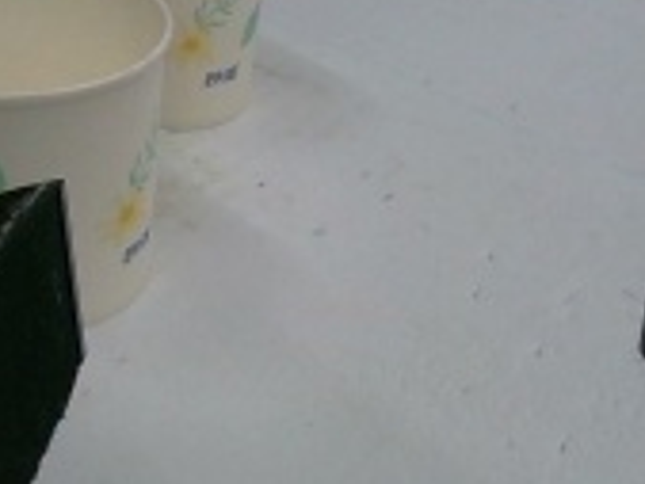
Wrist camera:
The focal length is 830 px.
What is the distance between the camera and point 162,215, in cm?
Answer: 27.4 cm.
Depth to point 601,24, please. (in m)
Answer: 0.417 m.
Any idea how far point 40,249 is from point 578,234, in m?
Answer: 0.220 m.
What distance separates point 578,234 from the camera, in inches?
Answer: 11.1 in.
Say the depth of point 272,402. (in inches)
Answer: 8.5 in.
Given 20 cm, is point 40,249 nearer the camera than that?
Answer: Yep.
